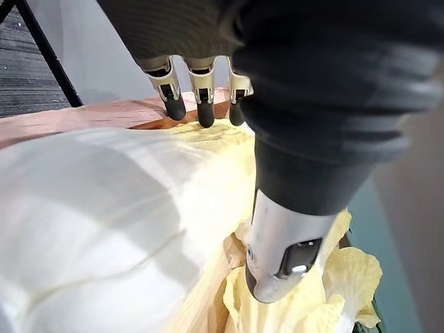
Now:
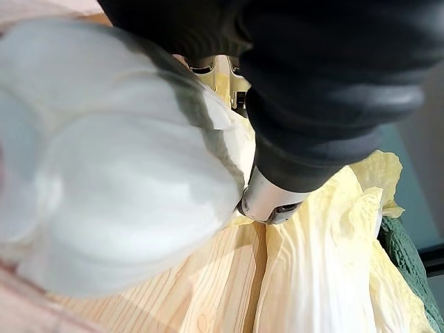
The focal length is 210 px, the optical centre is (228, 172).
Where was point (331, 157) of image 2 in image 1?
on the gripper
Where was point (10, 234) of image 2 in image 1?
out of view
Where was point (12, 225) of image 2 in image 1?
out of view
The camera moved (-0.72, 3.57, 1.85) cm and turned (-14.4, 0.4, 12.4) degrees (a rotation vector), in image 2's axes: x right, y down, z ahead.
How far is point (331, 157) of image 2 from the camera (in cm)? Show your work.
Same point in image 1: it moves with the camera, so can't triangulate
Depth ≈ 6.2 cm
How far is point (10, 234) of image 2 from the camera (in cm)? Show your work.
Same point in image 1: out of view, so can't triangulate
Depth ≈ 8.6 cm
